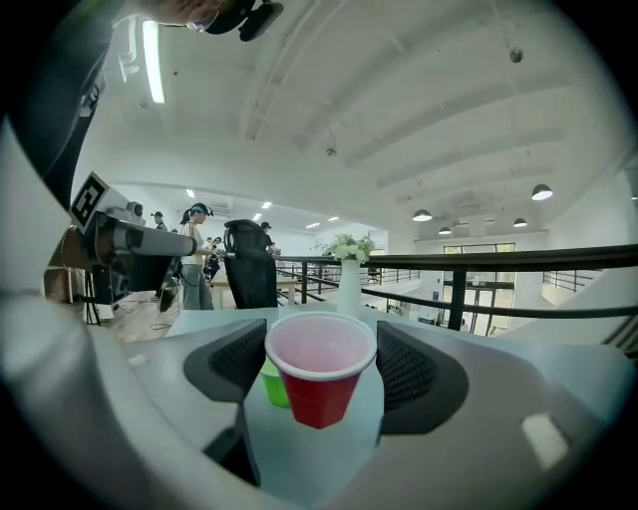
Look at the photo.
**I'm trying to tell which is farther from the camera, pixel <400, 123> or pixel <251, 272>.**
pixel <400, 123>

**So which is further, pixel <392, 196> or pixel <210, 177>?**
pixel <392, 196>

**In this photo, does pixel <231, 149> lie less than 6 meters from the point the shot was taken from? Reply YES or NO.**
YES

